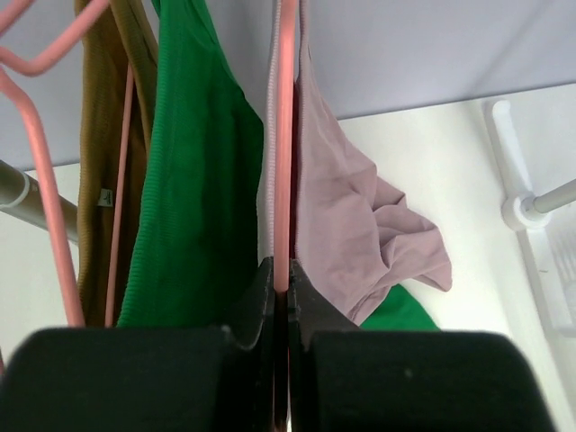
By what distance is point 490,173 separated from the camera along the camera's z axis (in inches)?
21.26

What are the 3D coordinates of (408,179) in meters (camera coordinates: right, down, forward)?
(0.181, -0.061, 0.534)

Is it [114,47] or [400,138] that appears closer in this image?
[114,47]

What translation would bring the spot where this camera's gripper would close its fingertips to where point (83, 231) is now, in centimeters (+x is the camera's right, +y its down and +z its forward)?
(-10.9, -1.3, 3.7)

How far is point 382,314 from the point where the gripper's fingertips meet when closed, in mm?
347

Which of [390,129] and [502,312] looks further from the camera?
[390,129]

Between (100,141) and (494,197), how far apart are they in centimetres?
53.6

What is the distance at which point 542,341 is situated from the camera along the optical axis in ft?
1.559

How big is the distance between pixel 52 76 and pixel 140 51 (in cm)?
23.7

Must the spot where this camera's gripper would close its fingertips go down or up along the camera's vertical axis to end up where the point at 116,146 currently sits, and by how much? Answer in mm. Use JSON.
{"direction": "up", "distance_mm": 62}

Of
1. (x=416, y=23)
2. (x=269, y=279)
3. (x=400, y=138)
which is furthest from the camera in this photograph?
(x=400, y=138)

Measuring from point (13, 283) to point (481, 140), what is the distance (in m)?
0.724

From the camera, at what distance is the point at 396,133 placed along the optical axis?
55.4cm

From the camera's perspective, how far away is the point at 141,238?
0.138 meters

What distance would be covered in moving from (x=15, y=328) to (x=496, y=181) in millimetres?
719

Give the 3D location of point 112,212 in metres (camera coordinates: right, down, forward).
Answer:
(-0.103, -0.004, 0.202)

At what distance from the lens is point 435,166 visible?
1.774ft

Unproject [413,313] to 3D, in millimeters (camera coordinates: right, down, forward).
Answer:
(164, 124, 461)

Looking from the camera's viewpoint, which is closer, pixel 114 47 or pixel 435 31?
pixel 114 47

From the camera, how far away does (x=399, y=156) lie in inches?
21.41

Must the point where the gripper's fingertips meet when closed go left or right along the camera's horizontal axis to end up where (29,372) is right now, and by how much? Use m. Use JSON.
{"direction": "left", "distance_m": 0.022}

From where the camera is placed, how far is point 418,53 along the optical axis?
0.442 metres

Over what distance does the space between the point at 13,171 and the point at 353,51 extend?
371 millimetres

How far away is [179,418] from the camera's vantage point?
0.029 m

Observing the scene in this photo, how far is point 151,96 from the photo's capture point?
207 millimetres

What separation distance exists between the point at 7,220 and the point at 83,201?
0.433 metres

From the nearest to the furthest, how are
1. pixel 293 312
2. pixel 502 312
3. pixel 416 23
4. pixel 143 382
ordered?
1. pixel 143 382
2. pixel 293 312
3. pixel 416 23
4. pixel 502 312
